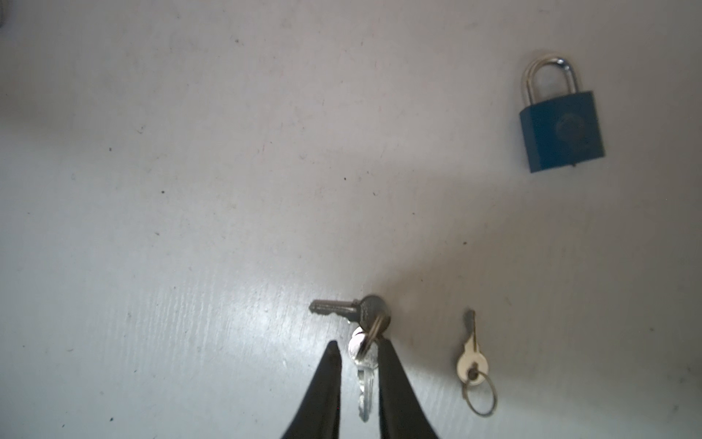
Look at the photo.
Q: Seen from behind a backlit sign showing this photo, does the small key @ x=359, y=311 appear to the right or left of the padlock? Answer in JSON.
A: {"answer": "right"}
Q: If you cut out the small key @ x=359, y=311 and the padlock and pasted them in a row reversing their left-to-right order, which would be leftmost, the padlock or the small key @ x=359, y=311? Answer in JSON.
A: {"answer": "the padlock"}
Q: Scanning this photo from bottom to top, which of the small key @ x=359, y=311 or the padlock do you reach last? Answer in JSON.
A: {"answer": "the padlock"}
